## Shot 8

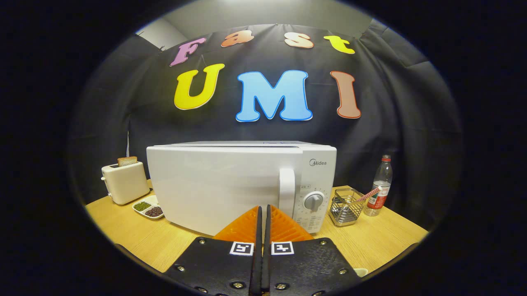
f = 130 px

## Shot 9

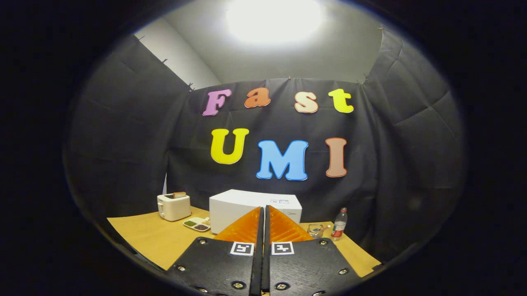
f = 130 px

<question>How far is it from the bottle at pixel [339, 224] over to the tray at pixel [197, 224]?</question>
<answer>Approx. 71.7 cm.</answer>
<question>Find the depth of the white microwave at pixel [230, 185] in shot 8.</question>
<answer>Approx. 19.8 cm.</answer>
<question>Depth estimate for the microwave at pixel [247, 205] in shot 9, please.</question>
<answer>Approx. 49.1 cm.</answer>
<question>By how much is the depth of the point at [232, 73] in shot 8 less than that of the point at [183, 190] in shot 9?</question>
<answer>38.5 cm.</answer>
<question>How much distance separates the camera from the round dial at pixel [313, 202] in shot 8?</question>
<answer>Approx. 21.4 cm.</answer>
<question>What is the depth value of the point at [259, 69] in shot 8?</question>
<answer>Approx. 53.9 cm.</answer>
